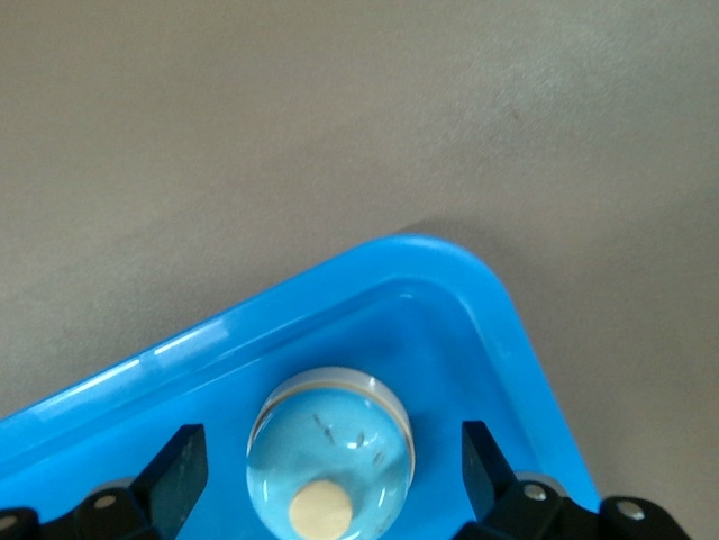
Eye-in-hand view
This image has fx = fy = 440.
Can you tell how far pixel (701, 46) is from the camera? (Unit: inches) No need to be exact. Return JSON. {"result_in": 6}
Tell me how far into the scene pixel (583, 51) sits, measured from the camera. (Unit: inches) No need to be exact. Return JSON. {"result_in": 6}
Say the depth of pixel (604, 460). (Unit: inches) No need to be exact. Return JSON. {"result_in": 7}
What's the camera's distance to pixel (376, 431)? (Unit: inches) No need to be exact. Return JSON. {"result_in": 6}
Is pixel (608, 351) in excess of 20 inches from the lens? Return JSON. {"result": false}
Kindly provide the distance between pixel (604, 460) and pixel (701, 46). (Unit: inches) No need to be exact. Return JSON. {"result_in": 6}
